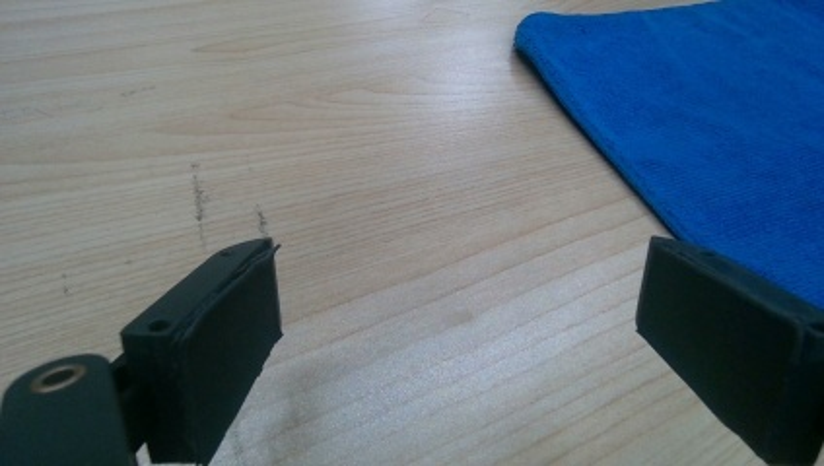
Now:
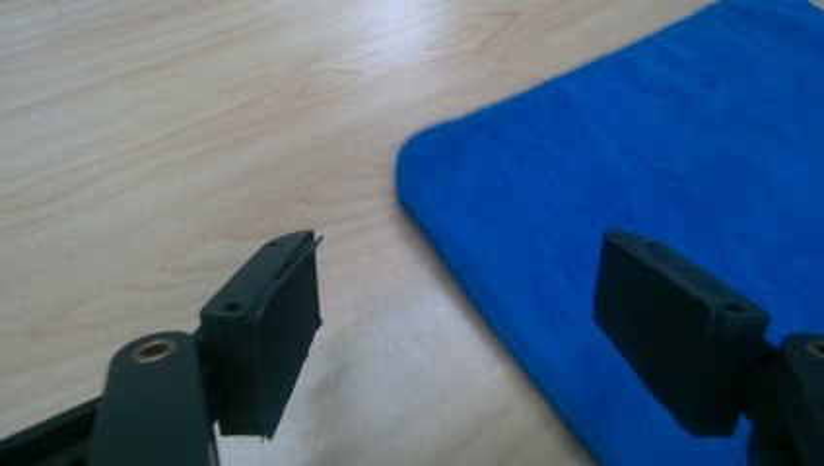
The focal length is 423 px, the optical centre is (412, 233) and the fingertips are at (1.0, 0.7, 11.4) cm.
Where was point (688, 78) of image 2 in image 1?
[740, 30]
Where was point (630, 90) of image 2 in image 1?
[692, 28]
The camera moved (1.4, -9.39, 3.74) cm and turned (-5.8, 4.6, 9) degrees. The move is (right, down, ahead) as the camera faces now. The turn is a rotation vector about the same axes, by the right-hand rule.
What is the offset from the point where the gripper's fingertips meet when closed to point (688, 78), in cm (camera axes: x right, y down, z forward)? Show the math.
Match in image 1: (740, 30)
Lens distortion: small
Without the rotation = (740, 30) rotated by (5.8, -4.6, -9) degrees = (668, -60)
Parallax in y = -60 − 78 = -138 px
Pixels from centre = -60 − 233 = -293 px
Depth = (focal length × move down − pixels from centre × move ahead) ÷ parallax = (423 × (-9.39) − (-293) × 3.74) ÷ (-138) = (-3971.97 − (-1095.82)) ÷ (-138) = -2876.15 ÷ (-138) = 20.8 cm
Right of the camera ≈ 13.7 cm
Down from the camera ≈ -7.7 cm
Offset = (right, down, depth) − fingertips = (13.7, -7.7, 20.8) − (1.0, 0.7, 11.4) = (12.7, -8.4, 9.4) cm
Is that point where the fingertips would close? no
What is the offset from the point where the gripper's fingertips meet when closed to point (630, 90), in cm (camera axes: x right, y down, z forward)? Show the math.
Match in image 1: (692, 28)
Lens distortion: small
Without the rotation = (692, 28) rotated by (5.8, -4.6, -9) degrees = (622, -57)
Parallax in y = -57 − 90 = -147 px
Pixels from centre = -57 − 233 = -290 px
Depth = (focal length × move down − pixels from centre × move ahead) ÷ parallax = (423 × (-9.39) − (-290) × 3.74) ÷ (-147) = (-3971.97 − (-1084.6)) ÷ (-147) = -2887.37 ÷ (-147) = 19.6 cm
Right of the camera = (x − centre x) × depth ÷ focal length = (630 − 412) × 19.6 ÷ 423 = 10.1 cm
Down from the camera = (y − centre y) × depth ÷ focal length = (90 − 233) × 19.6 ÷ 423 = -6.6 cm
Offset = (right, down, depth) − fingertips = (10.1, -6.6, 19.6) − (1.0, 0.7, 11.4) = (9.1, -7.3, 8.2) cm
Is that point where the fingertips would close? no
